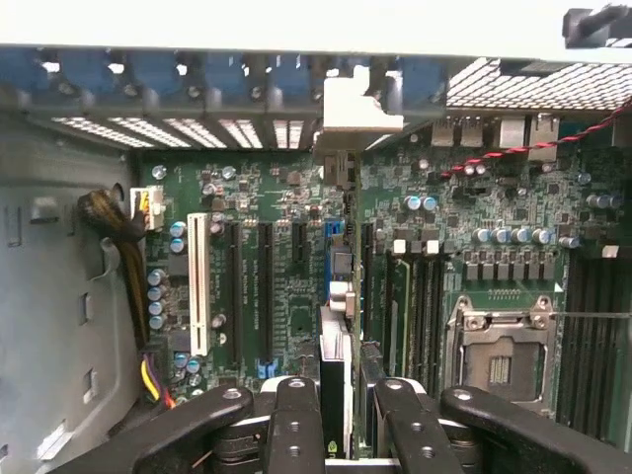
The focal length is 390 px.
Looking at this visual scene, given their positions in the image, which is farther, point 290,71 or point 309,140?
point 309,140

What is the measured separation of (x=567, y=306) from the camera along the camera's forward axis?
26.0cm

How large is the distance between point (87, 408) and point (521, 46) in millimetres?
224

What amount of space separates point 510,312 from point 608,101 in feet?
0.434

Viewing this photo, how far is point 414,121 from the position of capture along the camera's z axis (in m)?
0.144

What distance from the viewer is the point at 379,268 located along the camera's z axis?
0.249 metres

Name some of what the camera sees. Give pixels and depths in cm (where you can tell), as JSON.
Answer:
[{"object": "motherboard", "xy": [277, 197], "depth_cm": 24.1}, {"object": "gpu", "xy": [336, 346]}]

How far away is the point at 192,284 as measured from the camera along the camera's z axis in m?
0.228

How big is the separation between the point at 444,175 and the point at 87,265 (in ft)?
0.646

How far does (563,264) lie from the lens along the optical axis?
0.258m

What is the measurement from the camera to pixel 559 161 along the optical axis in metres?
0.250

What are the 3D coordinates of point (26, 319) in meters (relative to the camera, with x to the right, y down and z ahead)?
(-0.107, 0.029, 0.142)

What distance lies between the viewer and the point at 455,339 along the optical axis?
25.2 cm

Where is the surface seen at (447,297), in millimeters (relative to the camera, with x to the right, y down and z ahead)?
(87, 37, 255)

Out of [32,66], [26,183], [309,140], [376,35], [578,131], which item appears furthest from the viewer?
[578,131]

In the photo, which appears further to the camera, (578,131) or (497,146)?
(578,131)

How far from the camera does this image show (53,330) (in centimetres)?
15.9

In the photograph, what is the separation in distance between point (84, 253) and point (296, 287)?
11.9 centimetres
